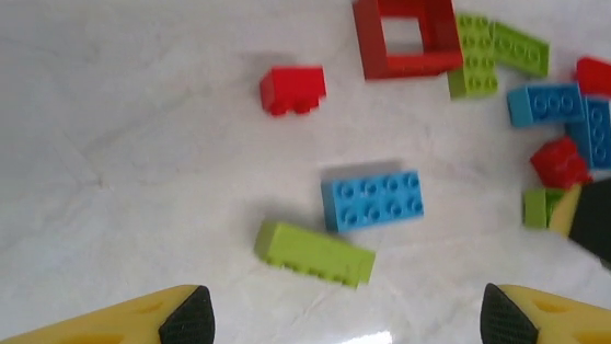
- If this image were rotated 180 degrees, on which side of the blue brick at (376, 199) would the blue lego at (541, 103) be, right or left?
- left
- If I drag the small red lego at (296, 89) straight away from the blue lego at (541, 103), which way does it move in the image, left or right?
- left
